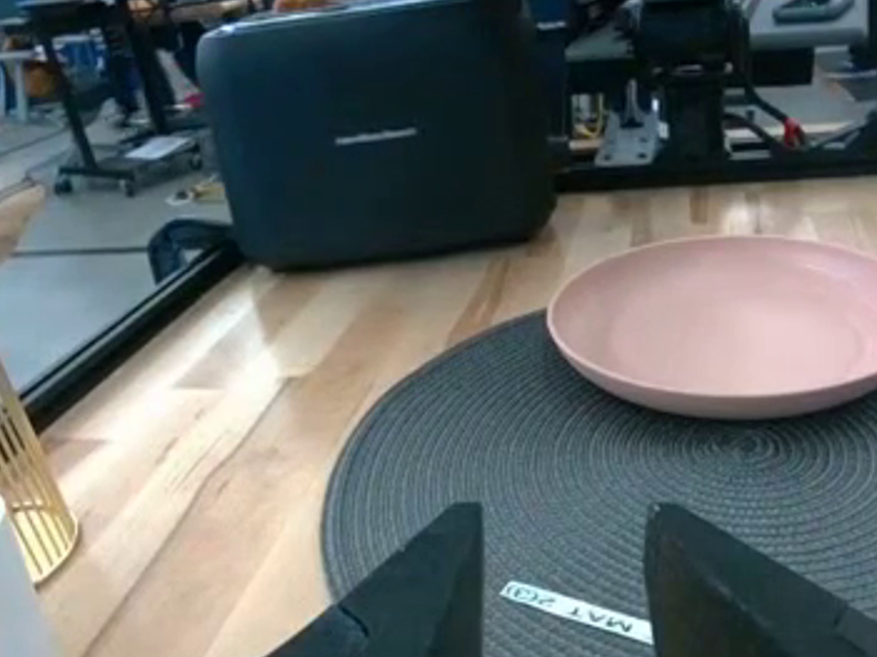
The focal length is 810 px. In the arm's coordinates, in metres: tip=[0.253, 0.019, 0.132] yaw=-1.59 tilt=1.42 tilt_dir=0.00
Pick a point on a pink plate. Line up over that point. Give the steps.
Pink plate: pixel (740, 321)
Where the gripper would land: below the picture
Error right in the picture: about 0.115 m
Error up in the picture: about 0.329 m
Picture right, in the arm's axes = (cos(yaw), sin(yaw)) = (cos(-1.59), sin(-1.59)) = (-0.019, -1.000)
Picture up, in the arm's axes = (-sin(yaw), cos(yaw)) = (1.000, -0.019)
Move = error right * picture right + error up * picture up = 0.115 * (-0.019, -1.000) + 0.329 * (1.000, -0.019) = (0.327, -0.121) m
Target = tip + move = (0.253, 0.019) + (0.327, -0.121) = (0.580, -0.102) m
Length of the move = sqrt(0.327^2 + (-0.121)^2) = 0.349 m
Already lined up (within 0.02 m)? 0.349 >= 0.02, so no
